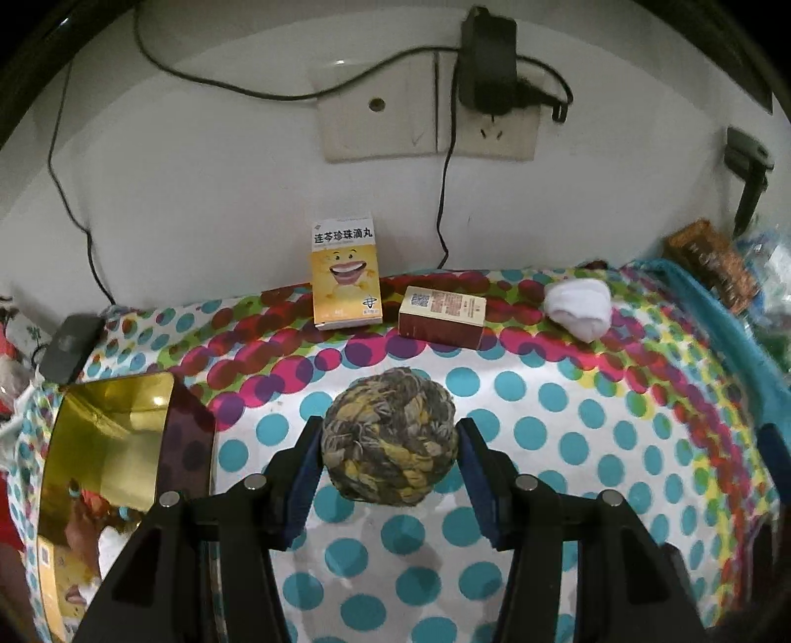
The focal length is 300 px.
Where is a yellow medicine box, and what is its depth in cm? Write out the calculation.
Position in the image: (345, 272)
Opposite edges: (312, 276), (378, 271)
Size in pixels = sqrt((378 - 312)^2 + (276 - 271)^2) = 66 px
Real size: about 5.0 cm
Distance = focal length * real size / size in pixels = 300 * 5.0 / 66 = 22.7 cm
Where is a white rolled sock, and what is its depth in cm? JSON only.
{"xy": [578, 301], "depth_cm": 19.9}
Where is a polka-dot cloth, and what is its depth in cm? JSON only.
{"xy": [568, 445], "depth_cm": 16.8}
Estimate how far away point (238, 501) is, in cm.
6.5
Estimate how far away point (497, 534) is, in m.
0.064
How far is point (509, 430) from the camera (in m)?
0.180
